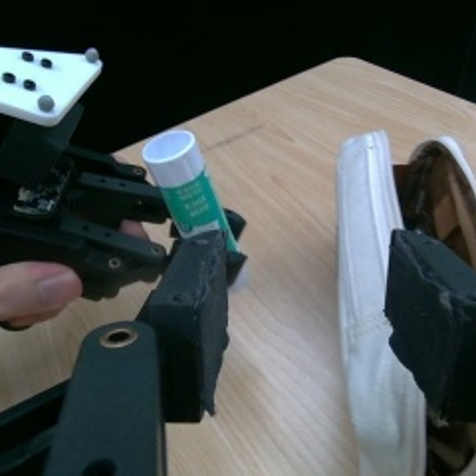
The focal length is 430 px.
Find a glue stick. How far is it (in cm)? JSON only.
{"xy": [173, 157], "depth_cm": 18.8}
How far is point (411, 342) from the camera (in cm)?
8.8
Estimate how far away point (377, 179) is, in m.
0.229
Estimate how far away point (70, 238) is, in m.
0.192
